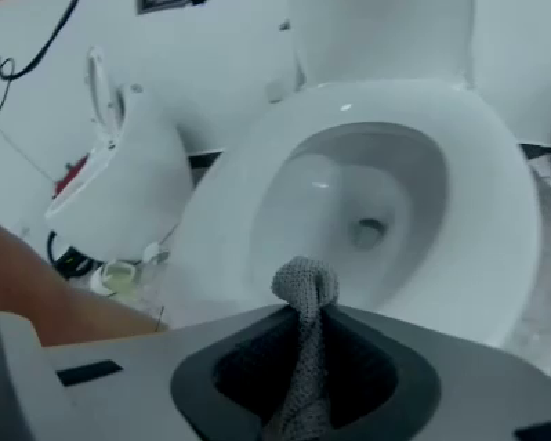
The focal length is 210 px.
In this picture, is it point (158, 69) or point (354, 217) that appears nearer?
point (354, 217)

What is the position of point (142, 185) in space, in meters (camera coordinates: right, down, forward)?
(-0.537, -0.129, 0.791)

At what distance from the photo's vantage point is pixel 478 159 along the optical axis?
0.568 feet

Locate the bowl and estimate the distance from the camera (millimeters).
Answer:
(348, 198), 452 millimeters

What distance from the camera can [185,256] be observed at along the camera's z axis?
0.202 meters

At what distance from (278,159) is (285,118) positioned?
0.097m

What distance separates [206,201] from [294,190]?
0.197 m

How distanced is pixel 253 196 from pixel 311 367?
0.190 meters

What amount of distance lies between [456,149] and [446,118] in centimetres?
7.1

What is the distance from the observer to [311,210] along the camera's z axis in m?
0.419

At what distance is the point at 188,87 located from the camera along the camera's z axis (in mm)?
914

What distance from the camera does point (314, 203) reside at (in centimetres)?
42.5

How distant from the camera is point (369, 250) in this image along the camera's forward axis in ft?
1.399

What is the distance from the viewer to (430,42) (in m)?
0.234

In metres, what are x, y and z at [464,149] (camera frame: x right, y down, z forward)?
(0.234, -0.086, 0.188)

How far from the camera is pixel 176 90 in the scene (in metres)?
0.944

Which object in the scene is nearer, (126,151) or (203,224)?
(203,224)

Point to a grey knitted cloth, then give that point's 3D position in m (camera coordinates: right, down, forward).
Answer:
[304,295], at (0.014, 0.037, 0.102)

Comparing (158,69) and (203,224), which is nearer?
(203,224)
